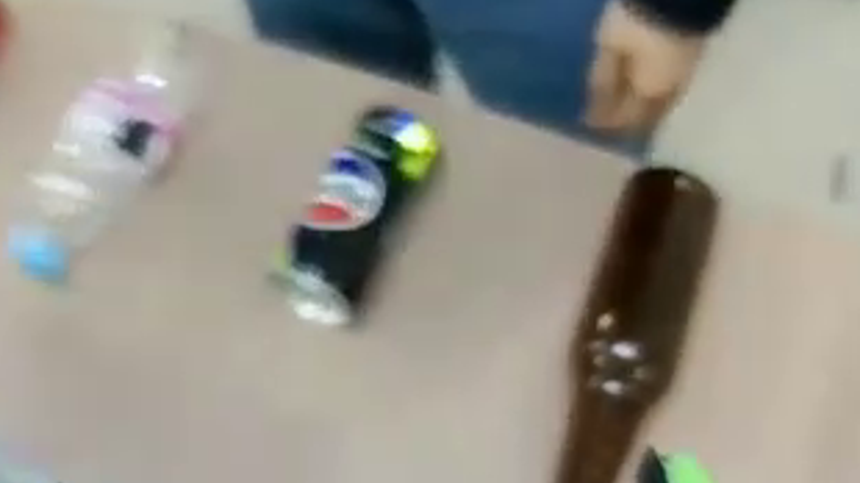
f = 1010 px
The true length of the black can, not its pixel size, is 12.1 cm.
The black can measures 4.3 cm across.
